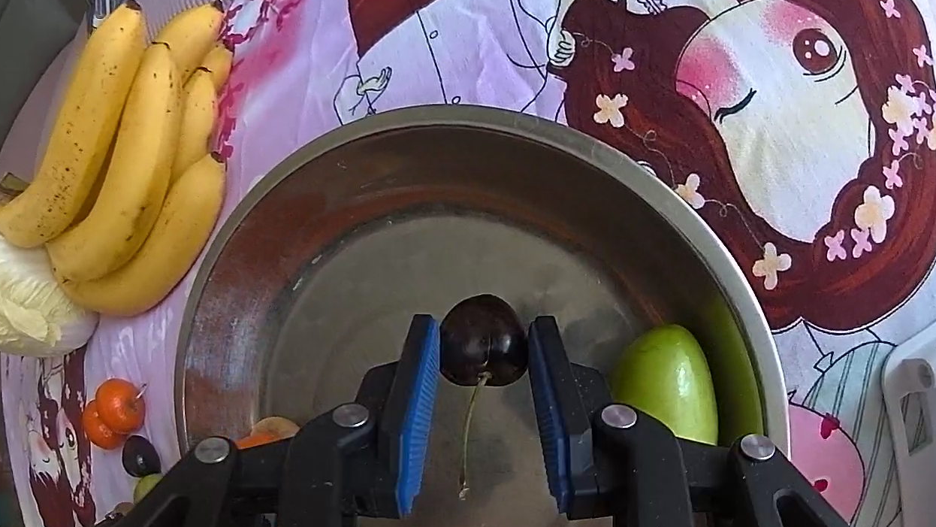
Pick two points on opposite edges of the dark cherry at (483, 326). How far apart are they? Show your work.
True size ≈ 2.7 cm
Endpoints: (483, 294), (483, 386)
Apparent size = 386 − 294 = 92 px
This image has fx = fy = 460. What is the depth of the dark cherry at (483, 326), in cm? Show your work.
Depth = focal length × true size / apparent size = 460 × 2.7 / 92 = 13.5 cm
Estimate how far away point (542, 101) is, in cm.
17.0
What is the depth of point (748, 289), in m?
0.105
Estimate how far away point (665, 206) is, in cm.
11.8
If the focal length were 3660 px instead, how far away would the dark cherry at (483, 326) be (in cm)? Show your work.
Depth = focal length × true size / apparent size = 3660 × 2.7 / 92 = 107.4 cm
